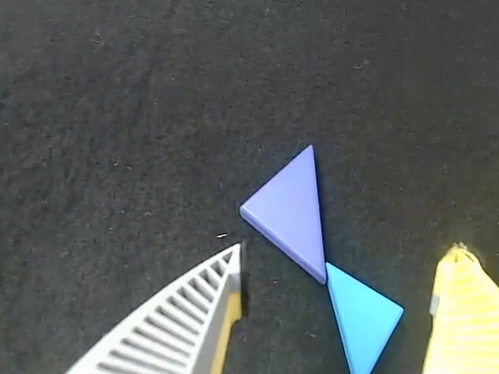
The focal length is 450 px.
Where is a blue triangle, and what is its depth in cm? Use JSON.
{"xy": [362, 321], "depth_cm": 17.2}
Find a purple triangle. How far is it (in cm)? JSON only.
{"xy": [295, 214], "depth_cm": 19.5}
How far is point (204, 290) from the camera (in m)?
0.110
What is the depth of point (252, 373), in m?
0.170
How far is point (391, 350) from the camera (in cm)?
17.3
